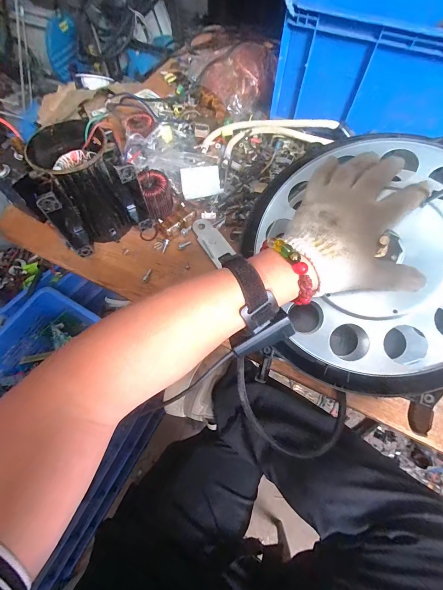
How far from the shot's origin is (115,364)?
0.718ft

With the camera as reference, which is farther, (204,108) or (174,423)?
(174,423)

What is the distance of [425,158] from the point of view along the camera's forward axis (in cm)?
31.0

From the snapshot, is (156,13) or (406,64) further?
(156,13)

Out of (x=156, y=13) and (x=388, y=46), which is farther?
(x=156, y=13)

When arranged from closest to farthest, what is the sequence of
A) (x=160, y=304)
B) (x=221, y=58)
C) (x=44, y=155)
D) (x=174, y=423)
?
(x=160, y=304)
(x=44, y=155)
(x=221, y=58)
(x=174, y=423)

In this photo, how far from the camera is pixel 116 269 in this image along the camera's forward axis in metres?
0.442

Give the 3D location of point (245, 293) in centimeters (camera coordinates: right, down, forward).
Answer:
(2.2, -0.1, 25.2)

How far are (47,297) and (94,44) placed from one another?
112.5cm

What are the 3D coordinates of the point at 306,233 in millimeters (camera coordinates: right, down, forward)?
(85, -62, 283)

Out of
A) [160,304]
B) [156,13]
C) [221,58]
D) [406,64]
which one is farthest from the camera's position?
[156,13]

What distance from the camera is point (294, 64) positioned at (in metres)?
0.477

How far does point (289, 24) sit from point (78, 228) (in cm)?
44.2

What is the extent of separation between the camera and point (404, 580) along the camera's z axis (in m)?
0.309

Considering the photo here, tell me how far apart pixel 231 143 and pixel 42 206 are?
357 millimetres

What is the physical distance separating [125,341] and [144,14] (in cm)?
148.0

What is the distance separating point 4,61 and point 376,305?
1841 mm

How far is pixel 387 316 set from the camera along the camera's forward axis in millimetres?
297

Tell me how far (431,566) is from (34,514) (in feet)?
1.295

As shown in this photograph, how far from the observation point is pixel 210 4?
121.6 cm

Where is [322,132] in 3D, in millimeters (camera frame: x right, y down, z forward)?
(187, -302, 523)

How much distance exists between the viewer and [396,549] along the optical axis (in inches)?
12.52

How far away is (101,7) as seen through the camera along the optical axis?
1.204 metres
